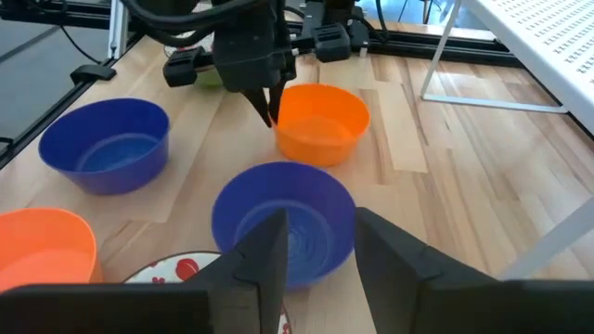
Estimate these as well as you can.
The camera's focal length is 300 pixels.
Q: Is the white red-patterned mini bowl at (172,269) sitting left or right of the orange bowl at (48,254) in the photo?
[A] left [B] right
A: [B] right
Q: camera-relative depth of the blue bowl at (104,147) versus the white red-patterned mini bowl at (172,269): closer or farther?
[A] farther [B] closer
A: [A] farther
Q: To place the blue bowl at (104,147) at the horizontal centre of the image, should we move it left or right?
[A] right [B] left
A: [A] right
